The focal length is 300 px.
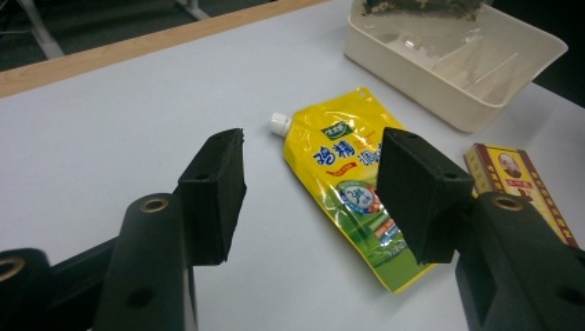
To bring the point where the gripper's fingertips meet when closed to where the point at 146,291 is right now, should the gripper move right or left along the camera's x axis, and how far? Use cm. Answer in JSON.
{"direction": "left", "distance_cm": 3.0}

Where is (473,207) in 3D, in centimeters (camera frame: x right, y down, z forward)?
(4.6, 1.1, 7.6)

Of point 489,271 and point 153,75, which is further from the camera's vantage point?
point 153,75

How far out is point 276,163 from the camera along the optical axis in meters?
0.294

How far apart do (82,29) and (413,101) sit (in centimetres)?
179.0

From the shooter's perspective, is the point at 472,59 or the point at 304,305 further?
the point at 472,59

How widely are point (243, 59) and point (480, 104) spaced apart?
28.8 cm

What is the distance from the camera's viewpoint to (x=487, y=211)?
69 millimetres

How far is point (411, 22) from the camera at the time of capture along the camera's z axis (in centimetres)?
41.2

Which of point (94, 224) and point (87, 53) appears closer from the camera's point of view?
point (94, 224)

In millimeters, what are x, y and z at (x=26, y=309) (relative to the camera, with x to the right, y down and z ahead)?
(-49, 26, 55)

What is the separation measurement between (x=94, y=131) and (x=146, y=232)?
10.78 inches

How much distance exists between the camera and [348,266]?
0.238 m

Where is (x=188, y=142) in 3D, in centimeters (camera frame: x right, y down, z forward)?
(-10.2, -2.3, 29.4)

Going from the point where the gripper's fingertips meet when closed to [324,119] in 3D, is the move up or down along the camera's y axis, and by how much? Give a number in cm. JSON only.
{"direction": "up", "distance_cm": 4.7}

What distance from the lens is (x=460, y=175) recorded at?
0.256ft

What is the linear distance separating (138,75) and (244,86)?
12.3cm

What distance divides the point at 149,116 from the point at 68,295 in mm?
277

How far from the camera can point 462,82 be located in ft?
1.414

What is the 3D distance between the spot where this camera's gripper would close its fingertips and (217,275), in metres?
0.152

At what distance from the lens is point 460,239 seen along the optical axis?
79 millimetres

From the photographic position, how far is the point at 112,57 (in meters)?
0.368

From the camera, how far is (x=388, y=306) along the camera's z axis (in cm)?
22.2

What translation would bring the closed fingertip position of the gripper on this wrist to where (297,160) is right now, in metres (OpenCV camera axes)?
(0.000, 0.000, 0.176)

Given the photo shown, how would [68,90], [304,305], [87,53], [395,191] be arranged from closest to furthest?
[395,191] < [304,305] < [68,90] < [87,53]

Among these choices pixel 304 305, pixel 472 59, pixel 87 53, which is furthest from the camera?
pixel 472 59

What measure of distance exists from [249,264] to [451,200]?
0.588ft
